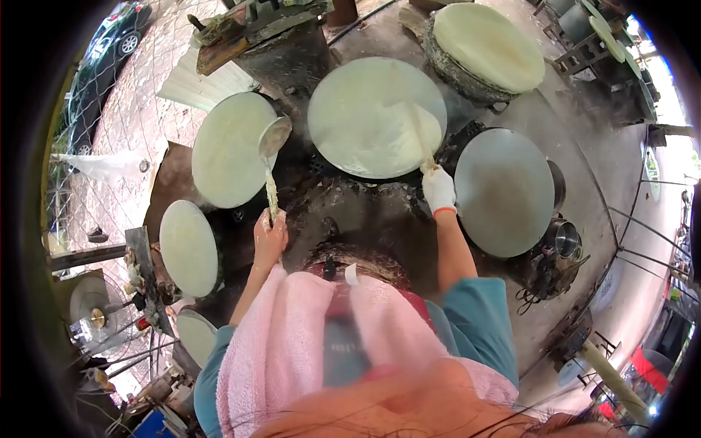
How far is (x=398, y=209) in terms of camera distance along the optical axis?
1.32 meters

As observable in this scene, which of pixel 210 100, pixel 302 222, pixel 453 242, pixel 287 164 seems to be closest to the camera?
pixel 453 242

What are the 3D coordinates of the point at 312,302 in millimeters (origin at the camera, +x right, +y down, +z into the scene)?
(-68, 85, 264)

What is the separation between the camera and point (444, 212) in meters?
0.47

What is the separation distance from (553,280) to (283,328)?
102.8 cm

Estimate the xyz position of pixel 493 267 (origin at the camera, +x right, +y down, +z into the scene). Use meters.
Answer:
(0.748, 0.205, 1.177)

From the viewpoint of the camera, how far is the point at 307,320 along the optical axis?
0.23m

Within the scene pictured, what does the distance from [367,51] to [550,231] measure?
1532 millimetres

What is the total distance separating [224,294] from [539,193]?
135.3 centimetres

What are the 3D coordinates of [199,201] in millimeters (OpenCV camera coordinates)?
(-565, -107, 595)

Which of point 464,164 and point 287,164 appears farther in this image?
point 287,164

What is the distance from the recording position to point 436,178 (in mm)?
497

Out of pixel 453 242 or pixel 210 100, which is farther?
pixel 210 100

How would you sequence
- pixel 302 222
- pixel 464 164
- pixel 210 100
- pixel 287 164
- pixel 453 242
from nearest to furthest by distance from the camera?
pixel 453 242 → pixel 464 164 → pixel 287 164 → pixel 210 100 → pixel 302 222

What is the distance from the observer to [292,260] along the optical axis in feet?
4.58

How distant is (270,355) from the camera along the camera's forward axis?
0.19m

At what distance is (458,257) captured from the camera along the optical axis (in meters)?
0.44

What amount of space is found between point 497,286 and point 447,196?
0.760 ft

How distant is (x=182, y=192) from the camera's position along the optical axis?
4.137 ft

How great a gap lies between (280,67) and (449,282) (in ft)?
2.82

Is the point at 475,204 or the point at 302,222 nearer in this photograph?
the point at 475,204

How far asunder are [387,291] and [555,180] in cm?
118.3

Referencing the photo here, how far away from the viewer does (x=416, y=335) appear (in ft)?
0.66
